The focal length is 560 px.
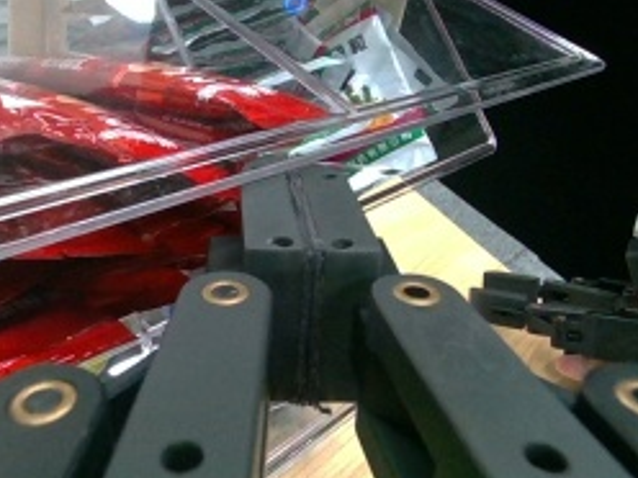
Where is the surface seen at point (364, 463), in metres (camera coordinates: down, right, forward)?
(0.135, 0.026, 0.346)

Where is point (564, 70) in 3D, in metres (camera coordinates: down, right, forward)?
(-0.057, 0.082, 0.197)

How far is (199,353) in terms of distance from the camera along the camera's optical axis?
63mm

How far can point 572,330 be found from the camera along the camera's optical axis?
0.381 meters

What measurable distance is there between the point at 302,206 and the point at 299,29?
0.128m

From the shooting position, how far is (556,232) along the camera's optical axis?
1526 mm

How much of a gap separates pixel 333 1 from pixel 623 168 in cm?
130.0

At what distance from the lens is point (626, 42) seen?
1.202 meters

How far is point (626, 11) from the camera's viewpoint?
3.856 ft

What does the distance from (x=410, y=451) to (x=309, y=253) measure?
3.1 cm

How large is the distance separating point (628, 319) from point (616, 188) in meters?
1.114

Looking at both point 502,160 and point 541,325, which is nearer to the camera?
point 541,325

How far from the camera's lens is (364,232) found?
9.5 cm

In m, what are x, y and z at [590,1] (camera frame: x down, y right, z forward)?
(-0.495, 0.557, 1.206)

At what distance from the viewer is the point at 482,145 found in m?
0.239

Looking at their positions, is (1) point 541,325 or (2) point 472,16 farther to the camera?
(1) point 541,325

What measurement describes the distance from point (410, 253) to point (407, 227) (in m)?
0.033

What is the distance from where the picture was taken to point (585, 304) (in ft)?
1.400

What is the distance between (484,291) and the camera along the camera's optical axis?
1.412 feet

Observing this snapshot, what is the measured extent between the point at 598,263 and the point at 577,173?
24.6 centimetres

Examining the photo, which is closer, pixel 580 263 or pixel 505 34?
pixel 505 34

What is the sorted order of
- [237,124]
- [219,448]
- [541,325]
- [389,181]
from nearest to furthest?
[219,448]
[237,124]
[389,181]
[541,325]

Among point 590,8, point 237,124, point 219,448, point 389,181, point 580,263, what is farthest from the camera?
point 580,263
